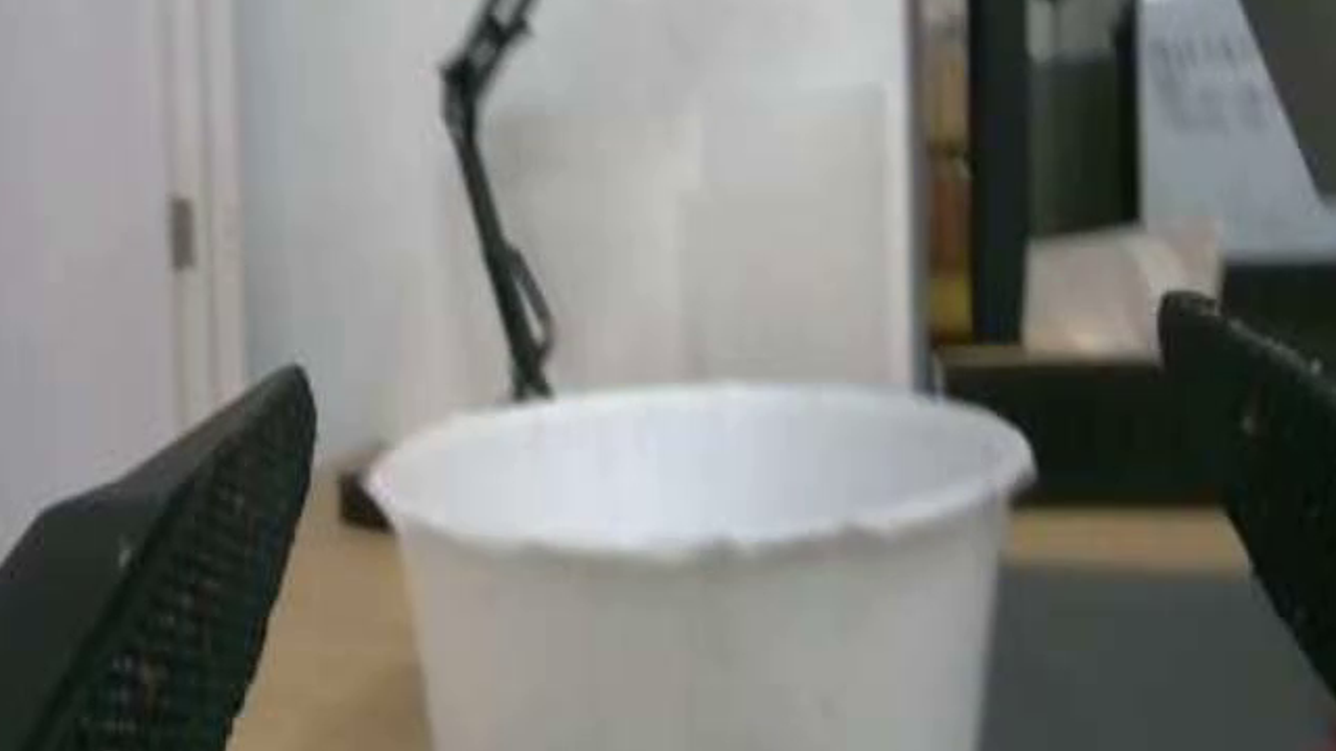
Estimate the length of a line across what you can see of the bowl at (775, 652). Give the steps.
Physical span: about 18.6 cm
Edges: (423, 673), (989, 640)
Apparent span = sqrt((989 - 423)^2 + (673 - 640)^2) = 567 px
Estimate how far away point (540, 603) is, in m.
0.31
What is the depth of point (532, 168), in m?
0.94
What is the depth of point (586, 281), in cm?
93.5
